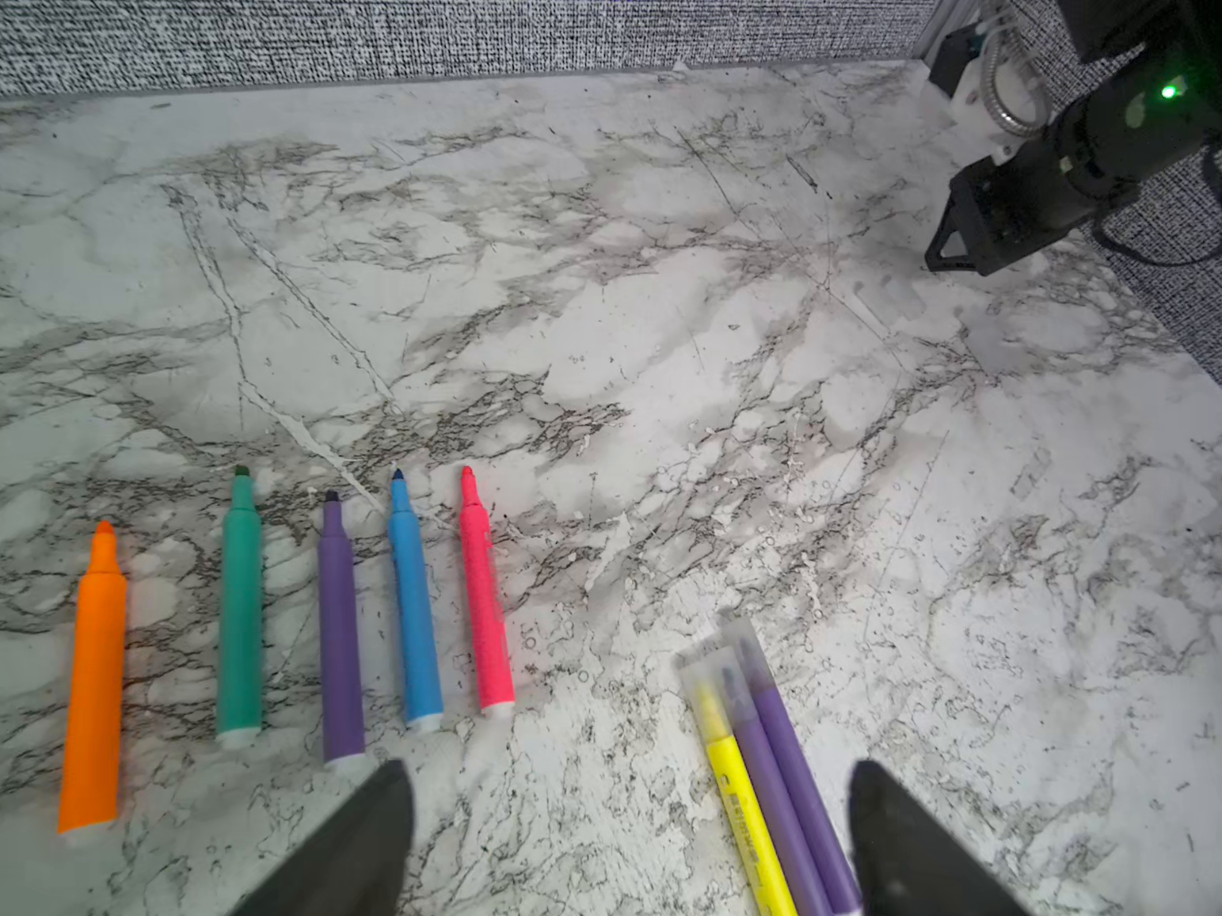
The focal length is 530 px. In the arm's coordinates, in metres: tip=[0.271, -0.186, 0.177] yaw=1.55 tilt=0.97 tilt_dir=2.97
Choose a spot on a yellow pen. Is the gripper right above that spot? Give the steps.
Yellow pen: at (758, 853)
Spot straight below the gripper: (546, 783)
Gap right in the image ≈ 0.096 m
Gap up in the image ≈ -0.027 m
Image right, in the arm's axes = (cos(yaw), sin(yaw)) = (cos(1.55), sin(1.55)) = (0.021, 1.000)
Image up, in the arm's axes = (-sin(yaw), cos(yaw)) = (-1.000, 0.021)
Move = gap right × image right + gap up × image up = 0.096 × (0.021, 1.000) + (-0.027) × (-1.000, 0.021) = (0.029, 0.095) m
New position = tip + move = (0.271, -0.186) + (0.029, 0.095) = (0.300, -0.091) m
Distance to move = √(0.029² + 0.095²) = 0.099 m
Lined up (within 0.02 m)? 0.099 ≥ 0.02, so no
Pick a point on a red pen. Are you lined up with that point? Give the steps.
Red pen: at (489, 631)
Spot straight below the gripper: (546, 783)
Gap right in the image ≈ -0.031 m
Gap up in the image ≈ 0.059 m
Image right, in the arm's axes = (cos(yaw), sin(yaw)) = (cos(1.55), sin(1.55)) = (0.021, 1.000)
Image up, in the arm's axes = (-sin(yaw), cos(yaw)) = (-1.000, 0.021)
Move = gap right × image right + gap up × image up = -0.031 × (0.021, 1.000) + 0.059 × (-1.000, 0.021) = (-0.060, -0.030) m
New position = tip + move = (0.271, -0.186) + (-0.060, -0.030) = (0.211, -0.216) m
Distance to move = √((-0.060)² + (-0.030)²) = 0.067 m
Lined up (within 0.02 m)? 0.067 ≥ 0.02, so no
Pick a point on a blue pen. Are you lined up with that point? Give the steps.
Blue pen: at (420, 655)
Spot straight below the gripper: (546, 783)
Gap right in the image ≈ -0.061 m
Gap up in the image ≈ 0.048 m
Image right, in the arm's axes = (cos(yaw), sin(yaw)) = (cos(1.55), sin(1.55)) = (0.021, 1.000)
Image up, in the arm's axes = (-sin(yaw), cos(yaw)) = (-1.000, 0.021)
Move = gap right × image right + gap up × image up = -0.061 × (0.021, 1.000) + 0.048 × (-1.000, 0.021) = (-0.049, -0.060) m
New position = tip + move = (0.271, -0.186) + (-0.049, -0.060) = (0.222, -0.246) m
Distance to move = √((-0.049)² + (-0.060)²) = 0.077 m
Lined up (within 0.02 m)? 0.077 ≥ 0.02, so no
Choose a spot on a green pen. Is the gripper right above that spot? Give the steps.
Green pen: at (240, 714)
Spot straight below the gripper: (546, 783)
Gap right in the image ≈ -0.127 m
Gap up in the image ≈ 0.023 m
Image right, in the arm's axes = (cos(yaw), sin(yaw)) = (cos(1.55), sin(1.55)) = (0.021, 1.000)
Image up, in the arm's axes = (-sin(yaw), cos(yaw)) = (-1.000, 0.021)
Move = gap right × image right + gap up × image up = -0.127 × (0.021, 1.000) + 0.023 × (-1.000, 0.021) = (-0.026, -0.127) m
New position = tip + move = (0.271, -0.186) + (-0.026, -0.127) = (0.245, -0.313) m
Distance to move = √((-0.026)² + (-0.127)²) = 0.130 m
Lined up (within 0.02 m)? 0.130 ≥ 0.02, so no
